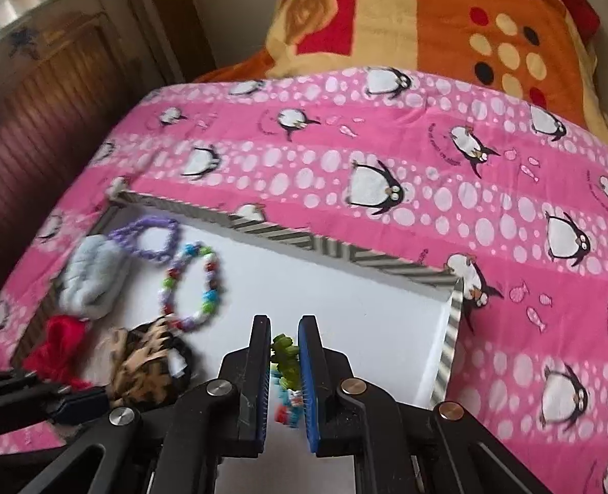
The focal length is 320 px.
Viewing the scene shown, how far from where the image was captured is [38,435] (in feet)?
0.58

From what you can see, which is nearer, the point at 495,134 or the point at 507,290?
the point at 507,290

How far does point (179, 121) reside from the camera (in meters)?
0.39

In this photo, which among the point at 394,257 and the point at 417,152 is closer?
the point at 394,257

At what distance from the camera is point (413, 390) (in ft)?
0.61

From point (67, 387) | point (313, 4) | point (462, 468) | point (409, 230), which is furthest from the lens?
point (313, 4)

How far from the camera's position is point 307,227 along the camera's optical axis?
0.27 m

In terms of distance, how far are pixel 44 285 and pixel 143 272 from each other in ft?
0.49

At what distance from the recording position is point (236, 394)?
0.247ft

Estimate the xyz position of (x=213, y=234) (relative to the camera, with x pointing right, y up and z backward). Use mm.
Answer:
(-83, 12, -279)

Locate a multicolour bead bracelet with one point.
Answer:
(285, 358)

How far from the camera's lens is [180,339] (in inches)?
8.68

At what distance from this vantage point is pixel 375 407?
7.0cm

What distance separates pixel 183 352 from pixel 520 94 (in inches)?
17.45

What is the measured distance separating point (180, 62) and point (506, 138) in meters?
0.68

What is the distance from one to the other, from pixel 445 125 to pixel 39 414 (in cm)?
39.6

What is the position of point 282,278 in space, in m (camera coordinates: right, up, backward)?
(-0.017, -0.024, -0.245)

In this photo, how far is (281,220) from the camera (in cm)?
28.1
